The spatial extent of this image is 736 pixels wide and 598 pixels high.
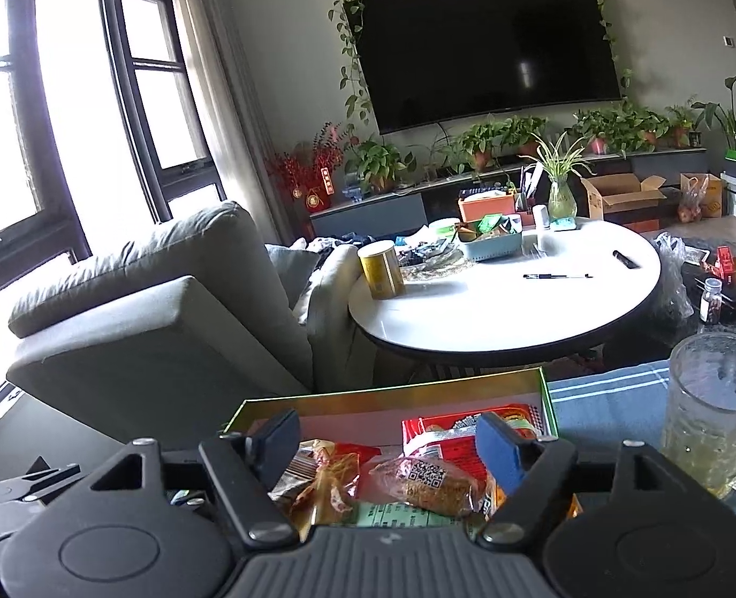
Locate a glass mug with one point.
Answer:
[720,410]

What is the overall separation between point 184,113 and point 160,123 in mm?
232

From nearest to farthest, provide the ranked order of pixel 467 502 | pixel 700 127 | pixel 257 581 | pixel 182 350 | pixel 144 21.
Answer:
pixel 257 581
pixel 467 502
pixel 182 350
pixel 144 21
pixel 700 127

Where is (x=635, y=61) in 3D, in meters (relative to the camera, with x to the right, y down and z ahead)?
(1.704, -1.593, 1.808)

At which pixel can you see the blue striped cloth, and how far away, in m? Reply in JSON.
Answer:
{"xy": [607, 394], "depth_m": 0.314}

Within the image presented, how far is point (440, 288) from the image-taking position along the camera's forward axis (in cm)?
87.7

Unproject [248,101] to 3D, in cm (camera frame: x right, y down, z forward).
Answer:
(-73.9, -121.1, 214.8)

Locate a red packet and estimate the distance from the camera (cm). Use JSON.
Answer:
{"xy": [458, 431], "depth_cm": 26.5}

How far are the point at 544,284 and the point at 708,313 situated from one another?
36.3 centimetres

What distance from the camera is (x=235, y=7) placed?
1.997 metres

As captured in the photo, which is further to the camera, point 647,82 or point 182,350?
point 647,82

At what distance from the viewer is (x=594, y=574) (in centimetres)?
3.9

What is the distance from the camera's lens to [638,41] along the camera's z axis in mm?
1741

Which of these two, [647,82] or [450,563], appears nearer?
[450,563]

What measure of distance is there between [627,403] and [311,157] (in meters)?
2.310

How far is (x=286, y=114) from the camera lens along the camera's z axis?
7.463ft

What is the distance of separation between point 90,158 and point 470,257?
1.547 metres

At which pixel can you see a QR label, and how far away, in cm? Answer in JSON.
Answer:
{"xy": [429, 478], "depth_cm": 20.2}

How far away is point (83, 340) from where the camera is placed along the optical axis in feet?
1.514

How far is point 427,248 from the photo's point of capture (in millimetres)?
1045

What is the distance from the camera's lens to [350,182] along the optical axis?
234.7 cm
